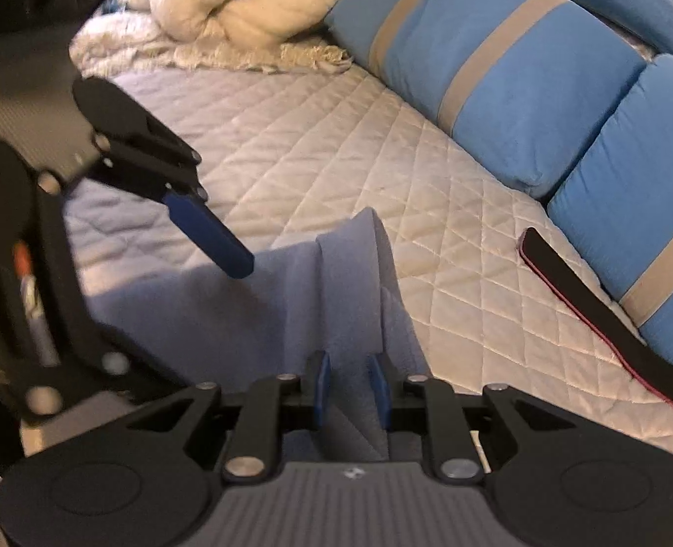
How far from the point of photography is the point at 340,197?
0.338 metres

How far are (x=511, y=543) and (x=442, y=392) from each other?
55 millimetres

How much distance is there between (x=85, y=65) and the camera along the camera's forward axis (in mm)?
490

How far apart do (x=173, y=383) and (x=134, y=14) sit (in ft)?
3.330

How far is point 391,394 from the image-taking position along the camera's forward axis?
10.0cm

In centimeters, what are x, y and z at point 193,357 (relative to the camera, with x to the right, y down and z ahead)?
(-6.9, 4.0, 16.4)

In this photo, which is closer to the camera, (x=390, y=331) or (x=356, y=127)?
(x=390, y=331)

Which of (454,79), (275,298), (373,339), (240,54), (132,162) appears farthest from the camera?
(240,54)

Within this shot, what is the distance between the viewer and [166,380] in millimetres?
106

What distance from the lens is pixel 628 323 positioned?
1.079 ft

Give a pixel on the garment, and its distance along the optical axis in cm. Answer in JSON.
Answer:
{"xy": [348, 261], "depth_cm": 20.9}

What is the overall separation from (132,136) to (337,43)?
0.708 metres

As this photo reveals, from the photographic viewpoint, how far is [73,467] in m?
0.046

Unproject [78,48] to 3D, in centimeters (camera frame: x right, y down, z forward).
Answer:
(-53.4, -45.6, 50.2)

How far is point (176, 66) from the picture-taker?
1.626ft

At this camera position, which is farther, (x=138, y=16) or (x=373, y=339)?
(x=138, y=16)

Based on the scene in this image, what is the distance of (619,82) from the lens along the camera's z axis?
0.341m

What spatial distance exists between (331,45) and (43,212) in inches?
31.06
